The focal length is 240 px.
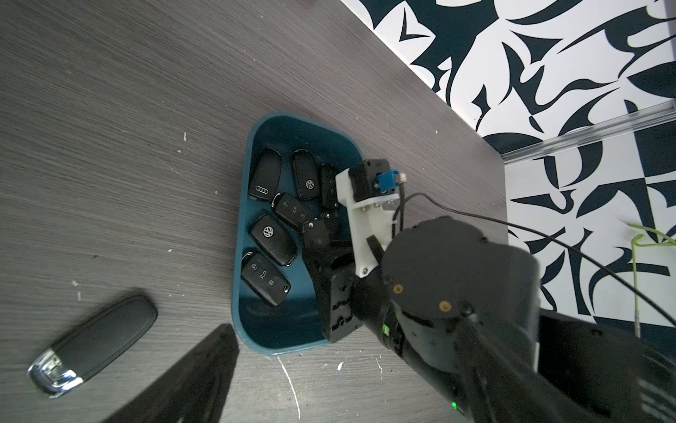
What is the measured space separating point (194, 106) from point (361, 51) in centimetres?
34.8

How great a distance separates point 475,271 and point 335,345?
29.8 cm

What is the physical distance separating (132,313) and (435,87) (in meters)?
0.739

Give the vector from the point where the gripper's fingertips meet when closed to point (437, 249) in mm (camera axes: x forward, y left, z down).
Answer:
(18, -45, -30)

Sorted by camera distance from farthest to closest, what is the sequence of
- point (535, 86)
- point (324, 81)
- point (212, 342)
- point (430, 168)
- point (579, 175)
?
point (579, 175), point (535, 86), point (430, 168), point (324, 81), point (212, 342)

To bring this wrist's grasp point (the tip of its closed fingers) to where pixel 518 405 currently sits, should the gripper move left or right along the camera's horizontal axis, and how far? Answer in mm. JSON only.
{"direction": "right", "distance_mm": 45}

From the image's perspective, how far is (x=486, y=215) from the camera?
2.286 feet

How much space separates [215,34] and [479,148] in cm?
74.3

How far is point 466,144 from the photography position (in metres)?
0.699

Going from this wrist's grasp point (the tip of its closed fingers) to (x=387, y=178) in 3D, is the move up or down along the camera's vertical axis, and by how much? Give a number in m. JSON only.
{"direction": "up", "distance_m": 0.070}

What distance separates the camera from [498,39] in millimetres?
520

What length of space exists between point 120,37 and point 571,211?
3.345ft

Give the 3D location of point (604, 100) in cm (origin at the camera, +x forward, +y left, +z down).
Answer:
(61.4, -68.2, -25.1)

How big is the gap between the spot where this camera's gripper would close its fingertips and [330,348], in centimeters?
27.7

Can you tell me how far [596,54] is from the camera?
51.7 centimetres

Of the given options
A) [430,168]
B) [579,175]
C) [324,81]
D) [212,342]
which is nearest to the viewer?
[212,342]

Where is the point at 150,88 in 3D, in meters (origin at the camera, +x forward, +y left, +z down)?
(0.260, 0.212, -0.119)

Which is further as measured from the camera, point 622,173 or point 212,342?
point 622,173

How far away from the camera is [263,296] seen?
27.6 centimetres

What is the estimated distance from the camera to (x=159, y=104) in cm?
26.2

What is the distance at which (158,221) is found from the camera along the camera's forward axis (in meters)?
0.245

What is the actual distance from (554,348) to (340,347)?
0.273 meters

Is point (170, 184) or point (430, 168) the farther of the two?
point (430, 168)

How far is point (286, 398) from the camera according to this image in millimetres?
289

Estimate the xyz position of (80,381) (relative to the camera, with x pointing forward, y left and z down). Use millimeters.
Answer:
(190, 211, 133)

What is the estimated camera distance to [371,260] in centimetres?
20.3
